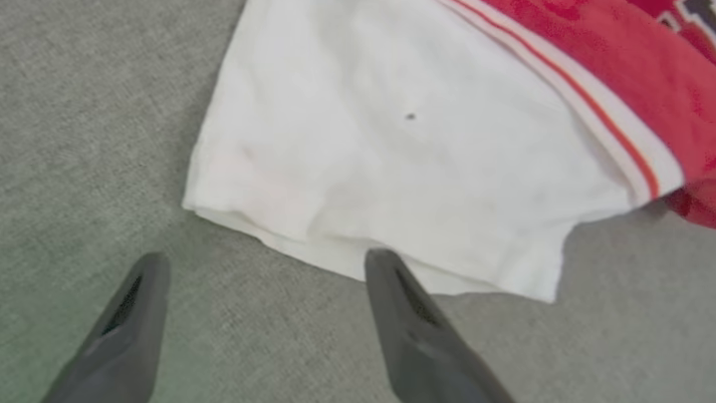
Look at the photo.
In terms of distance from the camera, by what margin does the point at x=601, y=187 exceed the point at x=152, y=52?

1.5 inches more distance.

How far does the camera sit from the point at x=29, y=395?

Its depth is about 4.8 inches.

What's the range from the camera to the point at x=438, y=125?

That's 7.0 inches.

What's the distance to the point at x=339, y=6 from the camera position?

That's 6.7 inches.

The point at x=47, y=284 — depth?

About 5.1 inches.

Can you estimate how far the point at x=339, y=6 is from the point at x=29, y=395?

They're about 6.1 inches apart.

